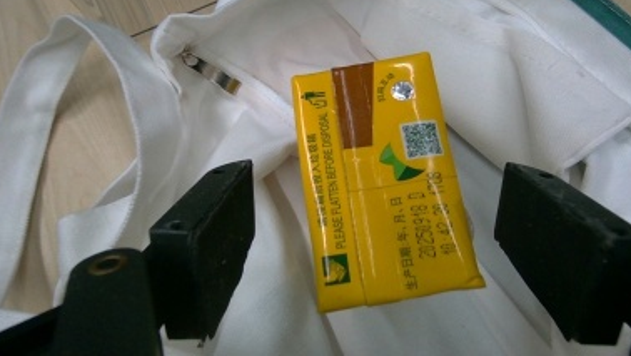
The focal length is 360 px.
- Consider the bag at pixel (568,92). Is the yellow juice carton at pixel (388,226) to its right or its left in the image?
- left
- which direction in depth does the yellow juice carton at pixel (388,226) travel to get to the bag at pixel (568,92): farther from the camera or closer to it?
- farther
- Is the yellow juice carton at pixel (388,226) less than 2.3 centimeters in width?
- no
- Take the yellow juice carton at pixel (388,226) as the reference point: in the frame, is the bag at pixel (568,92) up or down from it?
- up
